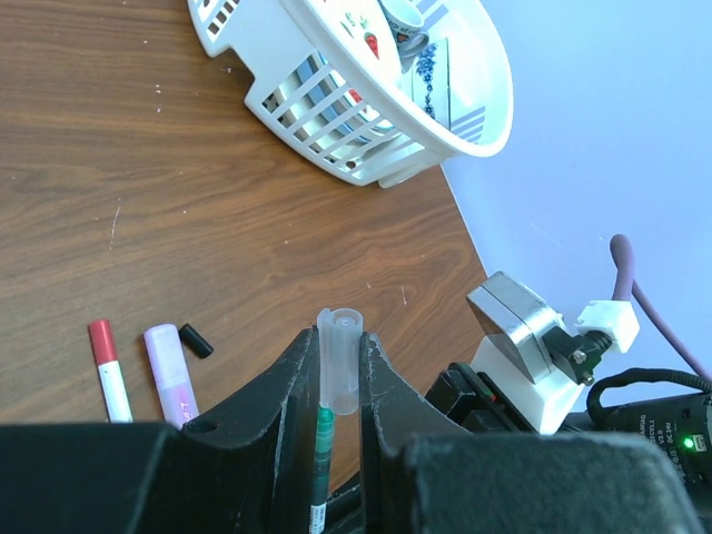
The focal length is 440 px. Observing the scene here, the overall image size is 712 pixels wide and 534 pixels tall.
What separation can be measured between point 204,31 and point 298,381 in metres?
0.435

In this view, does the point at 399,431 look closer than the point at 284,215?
Yes

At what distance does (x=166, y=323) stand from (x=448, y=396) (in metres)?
0.232

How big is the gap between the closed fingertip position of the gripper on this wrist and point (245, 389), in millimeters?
58

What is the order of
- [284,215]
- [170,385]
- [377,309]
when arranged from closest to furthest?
[170,385] → [284,215] → [377,309]

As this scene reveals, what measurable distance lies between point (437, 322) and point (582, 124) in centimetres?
36.5

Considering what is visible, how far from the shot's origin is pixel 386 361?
0.373ft

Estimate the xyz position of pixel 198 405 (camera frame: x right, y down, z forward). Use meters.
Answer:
(-0.129, 0.106, 0.339)

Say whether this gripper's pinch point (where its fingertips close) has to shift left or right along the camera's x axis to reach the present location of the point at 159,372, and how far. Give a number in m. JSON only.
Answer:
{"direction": "left", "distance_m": 0.139}

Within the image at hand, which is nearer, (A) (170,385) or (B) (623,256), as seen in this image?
(B) (623,256)

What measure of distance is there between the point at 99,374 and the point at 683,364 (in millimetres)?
738

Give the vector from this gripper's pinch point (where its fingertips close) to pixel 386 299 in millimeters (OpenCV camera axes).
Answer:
(37, 11, 382)

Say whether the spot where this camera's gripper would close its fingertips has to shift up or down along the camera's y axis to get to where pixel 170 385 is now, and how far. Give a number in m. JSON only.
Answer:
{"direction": "down", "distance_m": 0.059}

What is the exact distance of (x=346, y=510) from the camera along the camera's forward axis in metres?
0.217

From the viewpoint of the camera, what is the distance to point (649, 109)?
0.581 metres

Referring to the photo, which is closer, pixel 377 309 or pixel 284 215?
pixel 284 215

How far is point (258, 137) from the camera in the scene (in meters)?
0.461

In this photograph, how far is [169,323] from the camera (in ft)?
1.119

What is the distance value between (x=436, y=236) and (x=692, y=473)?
18.90 inches

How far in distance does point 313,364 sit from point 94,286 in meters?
0.268

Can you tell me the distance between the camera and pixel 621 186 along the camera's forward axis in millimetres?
624

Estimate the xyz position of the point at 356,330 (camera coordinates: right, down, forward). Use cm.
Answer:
(-0.2, 2.0, 14.2)

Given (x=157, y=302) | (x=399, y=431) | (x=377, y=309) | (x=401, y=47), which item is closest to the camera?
(x=399, y=431)

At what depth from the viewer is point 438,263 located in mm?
635

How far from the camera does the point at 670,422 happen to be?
211 mm

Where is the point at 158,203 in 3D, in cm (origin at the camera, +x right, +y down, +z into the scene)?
(-17.2, -5.7, 36.4)

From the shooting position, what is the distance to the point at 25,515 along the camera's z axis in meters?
0.029
